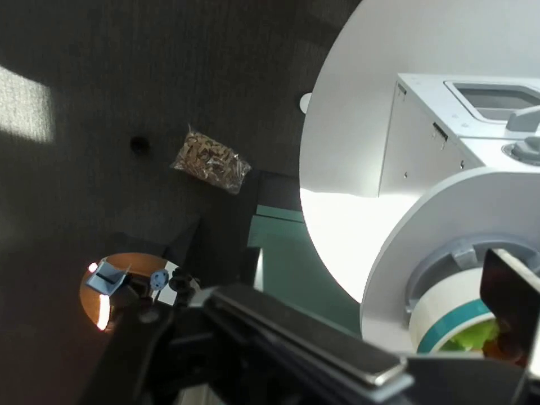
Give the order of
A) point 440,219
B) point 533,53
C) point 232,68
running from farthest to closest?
point 232,68
point 533,53
point 440,219

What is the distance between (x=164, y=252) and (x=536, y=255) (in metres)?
1.684

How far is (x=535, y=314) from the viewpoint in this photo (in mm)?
126

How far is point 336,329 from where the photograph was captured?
3.49 inches

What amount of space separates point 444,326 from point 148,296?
1.388 metres

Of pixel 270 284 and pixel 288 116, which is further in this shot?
pixel 288 116

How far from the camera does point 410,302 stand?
1.217 ft

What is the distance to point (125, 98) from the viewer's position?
5.190ft

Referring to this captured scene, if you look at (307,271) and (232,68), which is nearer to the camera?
(307,271)

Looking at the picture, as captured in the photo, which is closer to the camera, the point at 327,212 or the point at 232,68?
the point at 327,212

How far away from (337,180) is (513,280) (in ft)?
2.263

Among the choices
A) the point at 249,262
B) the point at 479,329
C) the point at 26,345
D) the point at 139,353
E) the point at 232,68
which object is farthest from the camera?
the point at 26,345

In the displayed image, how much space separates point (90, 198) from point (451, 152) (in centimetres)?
169.6

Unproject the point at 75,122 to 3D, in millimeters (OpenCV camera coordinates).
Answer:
(-750, -308, 1647)

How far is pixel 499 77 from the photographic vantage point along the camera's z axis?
26.72 inches

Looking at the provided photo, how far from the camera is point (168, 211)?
181.4 cm

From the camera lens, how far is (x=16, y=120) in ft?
5.449

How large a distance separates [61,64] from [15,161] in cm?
48.2

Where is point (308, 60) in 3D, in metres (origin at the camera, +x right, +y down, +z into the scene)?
(0.138, -0.505, 1.462)

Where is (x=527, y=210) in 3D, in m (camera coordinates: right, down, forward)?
(0.214, 0.006, 0.329)

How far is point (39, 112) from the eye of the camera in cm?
163.7

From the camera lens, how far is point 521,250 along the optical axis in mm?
340

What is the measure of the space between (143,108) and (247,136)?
0.402 metres
